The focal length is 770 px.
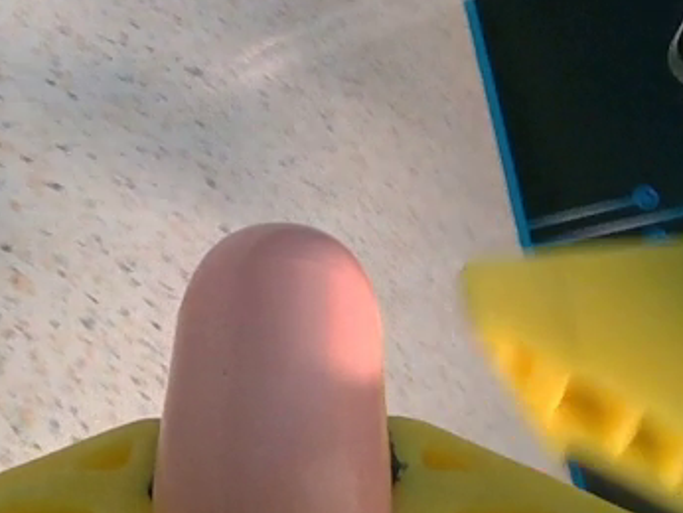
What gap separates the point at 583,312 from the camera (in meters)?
0.148

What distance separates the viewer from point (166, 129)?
0.849 ft

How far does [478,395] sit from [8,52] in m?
0.339

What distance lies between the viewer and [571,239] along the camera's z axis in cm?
67.6

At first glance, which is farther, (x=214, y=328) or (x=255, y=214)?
(x=255, y=214)

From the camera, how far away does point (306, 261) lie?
7.5 centimetres

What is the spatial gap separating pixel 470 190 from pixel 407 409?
0.717 ft

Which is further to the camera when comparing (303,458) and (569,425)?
(569,425)

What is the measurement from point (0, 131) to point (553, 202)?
562 millimetres

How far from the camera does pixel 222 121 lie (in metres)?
0.290

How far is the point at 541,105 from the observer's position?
70.0cm

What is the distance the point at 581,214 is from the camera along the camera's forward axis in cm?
67.4

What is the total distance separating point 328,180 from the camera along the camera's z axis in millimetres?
356

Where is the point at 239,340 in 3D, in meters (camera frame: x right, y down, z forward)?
(-0.009, 0.007, 0.067)

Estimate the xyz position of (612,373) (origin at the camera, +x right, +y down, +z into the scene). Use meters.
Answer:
(0.046, 0.020, 0.139)

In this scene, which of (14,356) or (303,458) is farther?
(14,356)

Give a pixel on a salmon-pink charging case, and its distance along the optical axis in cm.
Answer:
(273, 381), 6.4 cm

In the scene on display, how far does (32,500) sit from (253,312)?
0.087 ft
